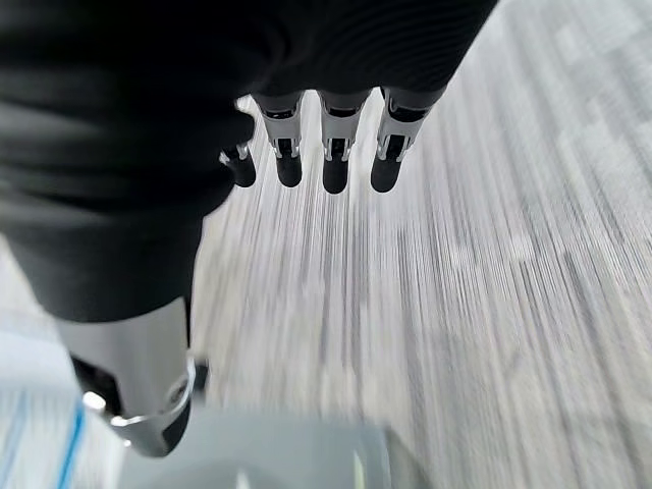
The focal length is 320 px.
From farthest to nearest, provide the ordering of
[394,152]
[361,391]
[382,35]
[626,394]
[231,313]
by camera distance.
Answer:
[231,313] > [361,391] > [626,394] > [394,152] > [382,35]

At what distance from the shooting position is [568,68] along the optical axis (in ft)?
2.364

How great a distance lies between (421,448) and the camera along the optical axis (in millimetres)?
537

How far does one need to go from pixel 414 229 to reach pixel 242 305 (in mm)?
467

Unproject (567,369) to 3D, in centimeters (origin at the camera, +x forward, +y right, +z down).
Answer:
(51.1, 41.0, 17.4)

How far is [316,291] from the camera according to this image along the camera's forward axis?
0.789m

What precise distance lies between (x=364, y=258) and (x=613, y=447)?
51.1 cm

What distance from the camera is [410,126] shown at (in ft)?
0.361

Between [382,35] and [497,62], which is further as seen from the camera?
[497,62]

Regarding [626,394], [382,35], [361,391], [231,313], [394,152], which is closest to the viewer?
[382,35]

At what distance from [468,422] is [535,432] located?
96 millimetres

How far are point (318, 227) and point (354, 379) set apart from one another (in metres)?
0.400

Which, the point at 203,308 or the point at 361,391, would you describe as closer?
the point at 361,391

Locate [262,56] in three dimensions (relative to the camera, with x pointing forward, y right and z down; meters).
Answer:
(0.046, -0.007, -0.029)

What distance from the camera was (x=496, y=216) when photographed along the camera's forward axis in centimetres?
67.3

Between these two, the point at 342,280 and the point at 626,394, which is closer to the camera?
the point at 626,394

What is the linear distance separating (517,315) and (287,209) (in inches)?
24.04

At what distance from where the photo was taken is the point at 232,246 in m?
0.941

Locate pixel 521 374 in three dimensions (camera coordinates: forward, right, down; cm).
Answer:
(53.9, 35.3, 19.1)

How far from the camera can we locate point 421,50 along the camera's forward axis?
5.7 centimetres

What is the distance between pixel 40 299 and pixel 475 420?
0.619 metres

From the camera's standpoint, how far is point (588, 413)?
0.477m

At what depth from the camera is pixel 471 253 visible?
67.0 cm
